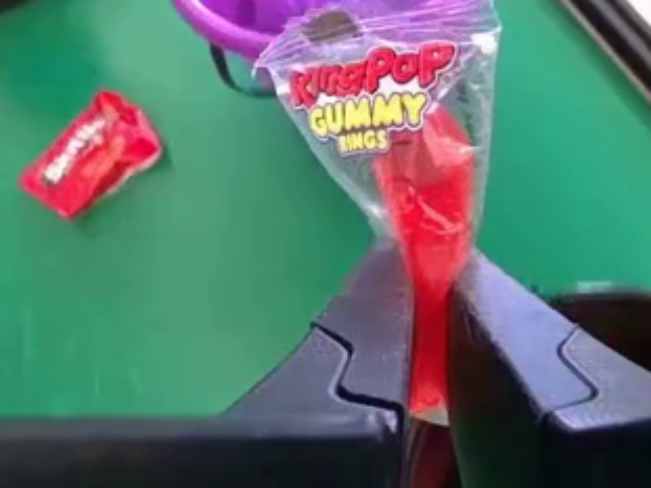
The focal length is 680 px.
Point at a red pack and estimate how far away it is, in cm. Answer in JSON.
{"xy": [109, 147], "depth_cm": 40.7}
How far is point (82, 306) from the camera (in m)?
0.37
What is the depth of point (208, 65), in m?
0.45
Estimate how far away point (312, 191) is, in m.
0.39
